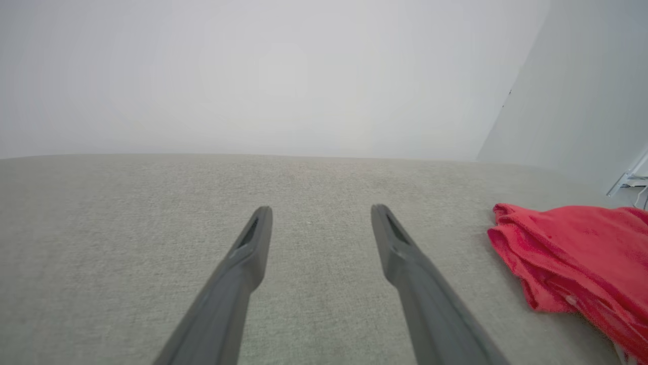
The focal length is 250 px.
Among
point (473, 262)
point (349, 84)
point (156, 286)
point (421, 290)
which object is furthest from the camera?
point (349, 84)

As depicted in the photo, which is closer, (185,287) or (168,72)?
(185,287)

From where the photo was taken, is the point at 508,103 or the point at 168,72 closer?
the point at 168,72

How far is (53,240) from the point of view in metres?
0.20

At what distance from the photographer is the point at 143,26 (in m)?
0.39

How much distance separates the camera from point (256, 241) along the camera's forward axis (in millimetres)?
80

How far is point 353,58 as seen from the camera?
49.0cm

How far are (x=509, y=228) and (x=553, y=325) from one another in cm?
8.6

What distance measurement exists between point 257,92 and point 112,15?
9.61 inches

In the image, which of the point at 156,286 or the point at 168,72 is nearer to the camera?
the point at 156,286

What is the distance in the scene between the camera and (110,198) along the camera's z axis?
0.25 m

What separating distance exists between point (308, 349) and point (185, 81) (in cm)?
46.7

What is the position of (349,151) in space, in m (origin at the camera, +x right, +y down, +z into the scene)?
(0.067, -0.053, 0.605)

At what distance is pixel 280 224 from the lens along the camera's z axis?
24.1cm

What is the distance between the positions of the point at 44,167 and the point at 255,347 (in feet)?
1.18

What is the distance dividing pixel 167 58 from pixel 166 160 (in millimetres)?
204

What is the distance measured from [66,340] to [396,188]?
0.33m

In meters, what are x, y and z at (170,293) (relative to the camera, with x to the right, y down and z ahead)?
(-0.105, 0.085, 0.171)

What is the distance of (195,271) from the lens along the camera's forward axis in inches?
7.41

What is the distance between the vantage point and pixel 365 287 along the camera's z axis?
0.19 m

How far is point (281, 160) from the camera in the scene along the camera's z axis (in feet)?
1.22

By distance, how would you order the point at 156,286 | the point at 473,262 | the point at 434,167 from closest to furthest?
1. the point at 156,286
2. the point at 473,262
3. the point at 434,167

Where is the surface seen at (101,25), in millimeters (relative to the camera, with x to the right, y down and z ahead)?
(-342, -230, 373)
